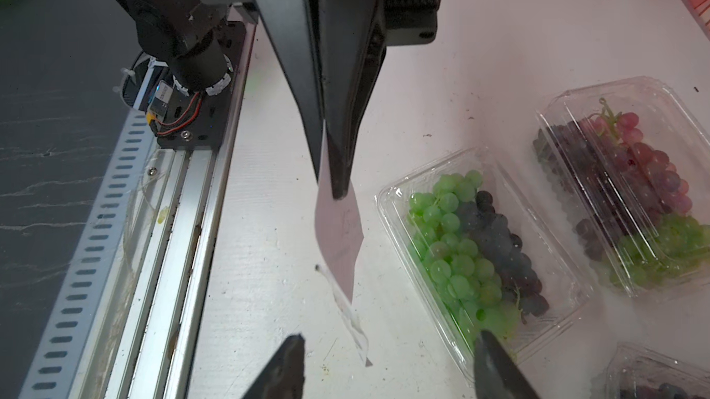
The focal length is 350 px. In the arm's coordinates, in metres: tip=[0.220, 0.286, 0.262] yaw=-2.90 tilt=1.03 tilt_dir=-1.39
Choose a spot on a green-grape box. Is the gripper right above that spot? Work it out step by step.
Green-grape box: pixel (472, 253)
Where the gripper would land: (364, 377)
Offset right in the image ≈ 0.090 m
Offset up in the image ≈ 0.089 m
Image right, in the arm's axes = (cos(yaw), sin(yaw)) = (cos(-2.90), sin(-2.90)) = (-0.971, -0.239)
Image up, in the arm's axes = (-sin(yaw), cos(yaw)) = (0.239, -0.971)
Move = offset right × image right + offset up × image up = 0.090 × (-0.971, -0.239) + 0.089 × (0.239, -0.971) = (-0.066, -0.108) m
New position = tip + move = (0.220, 0.286) + (-0.066, -0.108) = (0.154, 0.178) m
Length of the move = √((-0.066)² + (-0.108)²) = 0.127 m
Lined up (within 0.02 m)? 0.127 ≥ 0.02, so no
